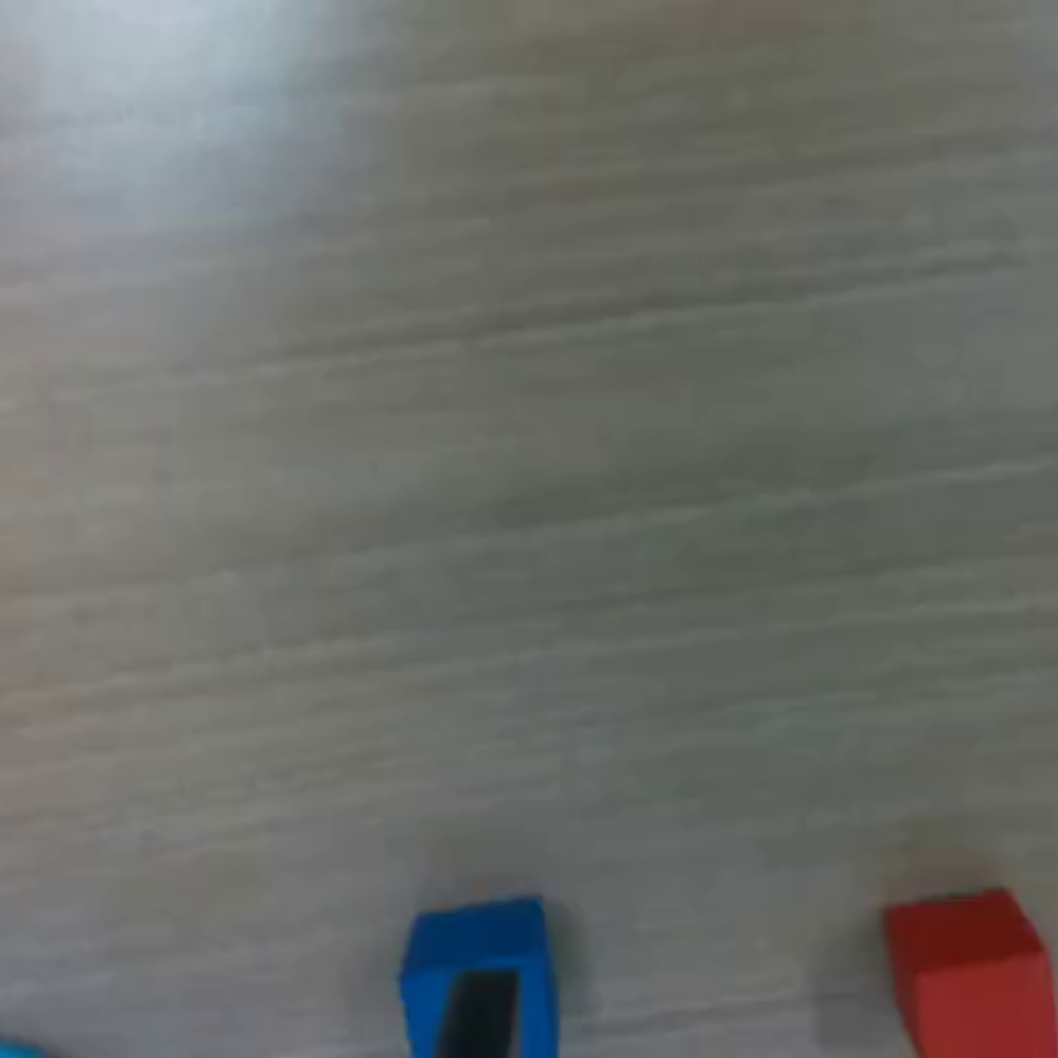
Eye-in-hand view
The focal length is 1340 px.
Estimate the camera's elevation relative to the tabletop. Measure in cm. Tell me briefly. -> The camera is at 24.8 centimeters.
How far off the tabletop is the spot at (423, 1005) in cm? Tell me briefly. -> It's 2.6 centimeters up.
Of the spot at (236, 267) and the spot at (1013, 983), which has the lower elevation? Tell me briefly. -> The spot at (236, 267) is lower.
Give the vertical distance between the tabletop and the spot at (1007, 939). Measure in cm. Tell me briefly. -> Its height is 1.8 centimeters.
